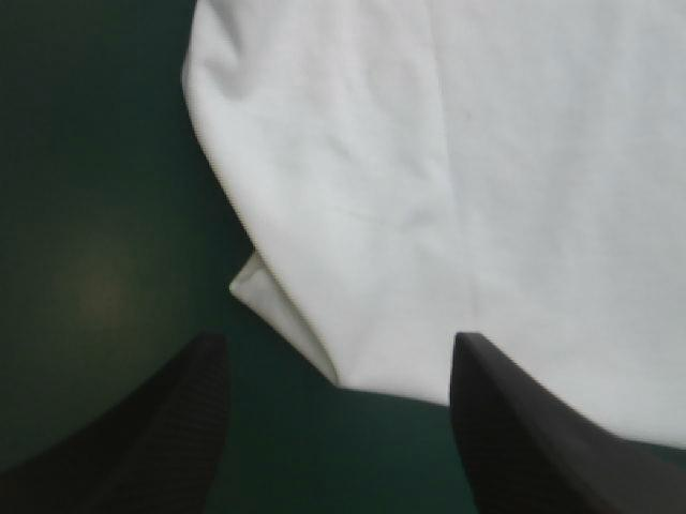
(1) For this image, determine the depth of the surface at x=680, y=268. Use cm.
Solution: 23.6
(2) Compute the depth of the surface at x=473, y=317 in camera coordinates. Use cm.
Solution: 23.0
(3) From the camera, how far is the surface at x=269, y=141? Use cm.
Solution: 22.6
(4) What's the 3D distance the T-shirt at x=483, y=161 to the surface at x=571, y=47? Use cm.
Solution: 6.2
